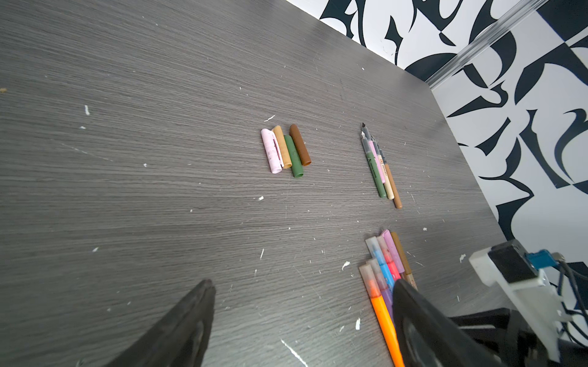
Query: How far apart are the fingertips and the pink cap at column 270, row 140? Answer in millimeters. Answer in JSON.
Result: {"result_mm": 202}
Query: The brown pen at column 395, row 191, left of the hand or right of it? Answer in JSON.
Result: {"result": "right"}
